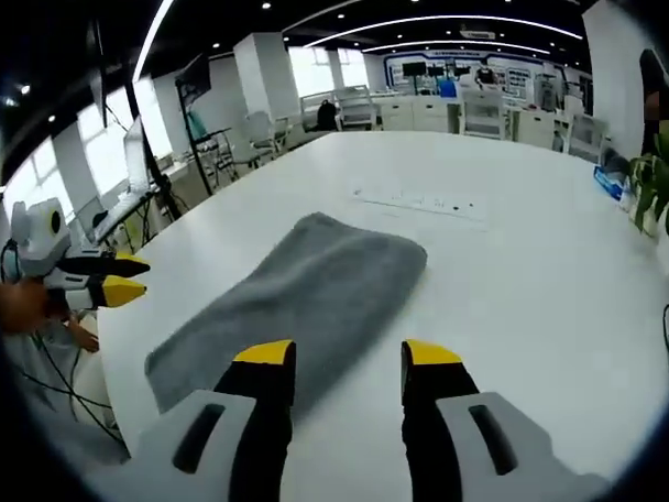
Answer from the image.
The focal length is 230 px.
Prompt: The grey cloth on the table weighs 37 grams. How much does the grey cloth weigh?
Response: 37 grams

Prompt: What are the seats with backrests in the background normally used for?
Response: Sitting on

Prompt: So how much further back is the point at (286, 86) than the spot seen at (417, 202), then, in m? No need to be exact.
Response: Roughly 3.5 metres.

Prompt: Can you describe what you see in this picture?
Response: A grey cloth lies on a large white table in front of an open gripper with yellow tips, with another yellow-tipped gripper at the left and an office with chairs and desks in the background.

Prompt: Is the point at (460, 132) less than 0.9 metres out from the lens? Yes or no?
Response: No.

Prompt: How far back from the lens is the point at (302, 337), in m? No need to be exact.
Response: Roughly 0.2 metres.

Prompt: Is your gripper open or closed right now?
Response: Open

